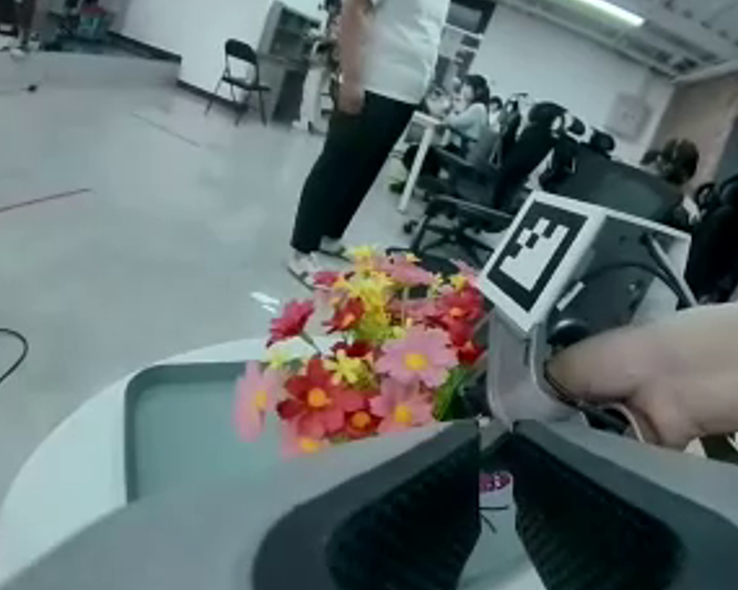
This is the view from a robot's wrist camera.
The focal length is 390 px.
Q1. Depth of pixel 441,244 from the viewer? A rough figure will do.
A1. That's 2.3 m.

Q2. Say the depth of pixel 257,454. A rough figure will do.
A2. Approximately 0.3 m.

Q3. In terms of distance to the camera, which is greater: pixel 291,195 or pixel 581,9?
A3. Pixel 581,9 is further.

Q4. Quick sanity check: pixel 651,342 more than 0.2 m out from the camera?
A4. No

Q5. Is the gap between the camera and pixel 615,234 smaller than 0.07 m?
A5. No

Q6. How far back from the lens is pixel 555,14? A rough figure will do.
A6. 3.5 m or so.

